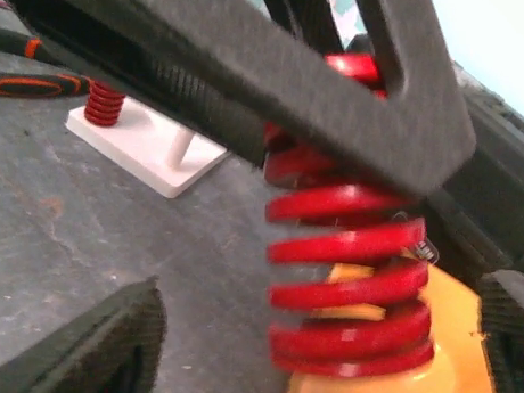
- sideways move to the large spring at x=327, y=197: Right by 0.3 cm
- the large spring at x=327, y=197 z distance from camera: 7.4 cm
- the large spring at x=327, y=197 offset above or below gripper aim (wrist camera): Up by 3.2 cm
